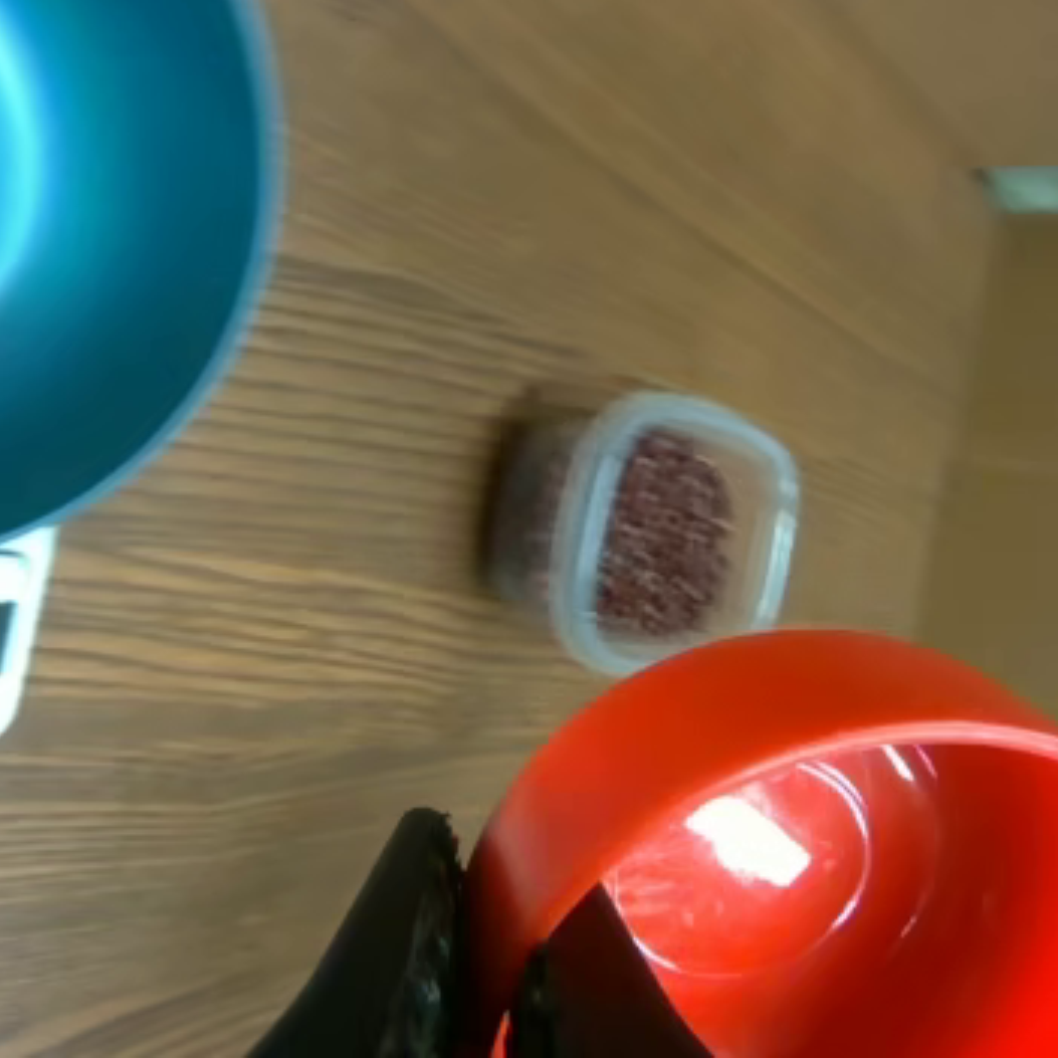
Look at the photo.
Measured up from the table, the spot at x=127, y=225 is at 60 millimeters.
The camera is 309 millimeters above the table.
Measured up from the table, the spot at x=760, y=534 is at 63 millimeters.
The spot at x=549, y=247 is 0 millimeters above the table.
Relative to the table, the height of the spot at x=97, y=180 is 51 millimeters.
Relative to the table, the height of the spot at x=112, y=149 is 56 millimeters.
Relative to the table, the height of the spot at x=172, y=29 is 86 millimeters.
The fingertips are 248 millimeters off the table.
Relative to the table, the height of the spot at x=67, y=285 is 49 millimeters.
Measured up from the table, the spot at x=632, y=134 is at 0 millimeters.
